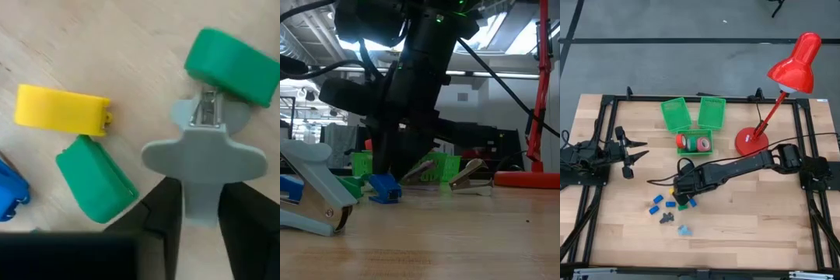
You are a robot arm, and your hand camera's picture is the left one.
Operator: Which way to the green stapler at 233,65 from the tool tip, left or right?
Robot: right
